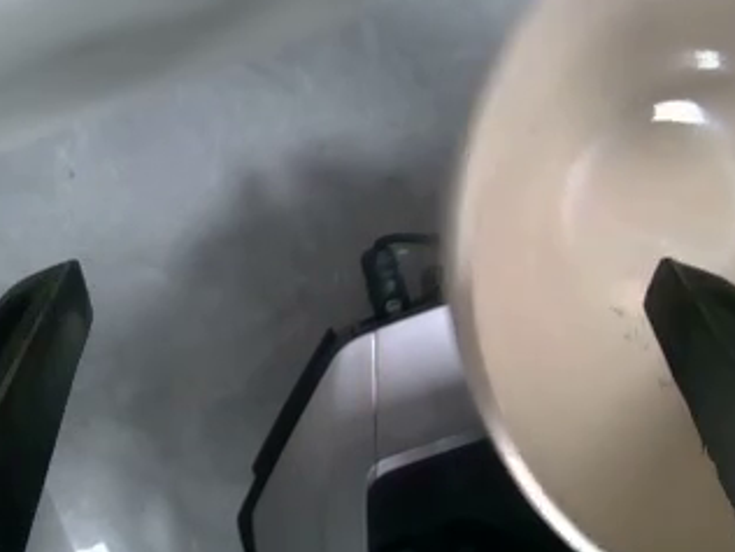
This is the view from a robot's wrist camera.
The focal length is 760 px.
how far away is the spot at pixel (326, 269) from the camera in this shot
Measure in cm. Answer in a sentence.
In this image, the depth of the spot at pixel (326, 269) is roughly 75 centimetres.
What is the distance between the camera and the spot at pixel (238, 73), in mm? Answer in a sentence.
Along the camera's viewing axis, the spot at pixel (238, 73) is 717 millimetres out.
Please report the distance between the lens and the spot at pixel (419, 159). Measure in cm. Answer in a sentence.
The spot at pixel (419, 159) sits 74 centimetres from the camera.
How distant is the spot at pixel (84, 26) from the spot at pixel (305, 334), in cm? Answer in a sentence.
Measured point to point, the spot at pixel (305, 334) and the spot at pixel (84, 26) are 39 centimetres apart.
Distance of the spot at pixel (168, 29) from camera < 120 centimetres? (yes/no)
Yes
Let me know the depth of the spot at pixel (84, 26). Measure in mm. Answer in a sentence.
The camera is separated from the spot at pixel (84, 26) by 434 millimetres.
